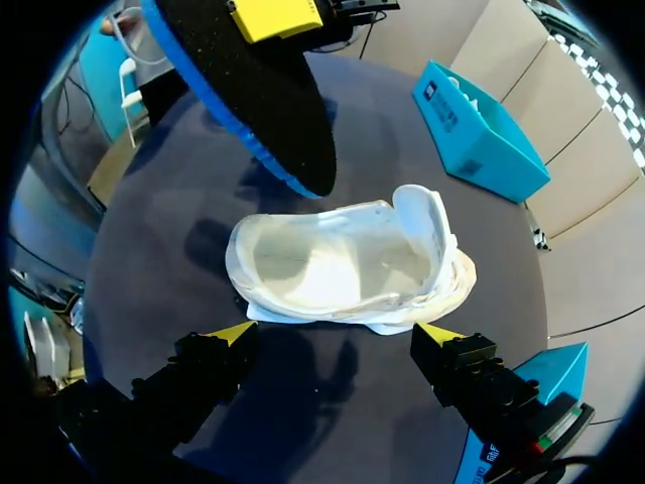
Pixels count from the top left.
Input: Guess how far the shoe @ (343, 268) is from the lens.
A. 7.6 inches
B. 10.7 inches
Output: A
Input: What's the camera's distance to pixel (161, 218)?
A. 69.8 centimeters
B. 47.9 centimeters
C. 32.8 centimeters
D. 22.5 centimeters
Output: D
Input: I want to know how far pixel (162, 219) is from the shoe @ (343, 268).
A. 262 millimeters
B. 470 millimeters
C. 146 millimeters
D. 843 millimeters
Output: A
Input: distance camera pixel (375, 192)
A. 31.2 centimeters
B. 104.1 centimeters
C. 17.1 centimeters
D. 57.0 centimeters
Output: A
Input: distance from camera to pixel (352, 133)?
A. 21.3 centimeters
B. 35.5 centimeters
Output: B
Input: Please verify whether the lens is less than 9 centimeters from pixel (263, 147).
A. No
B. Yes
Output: B
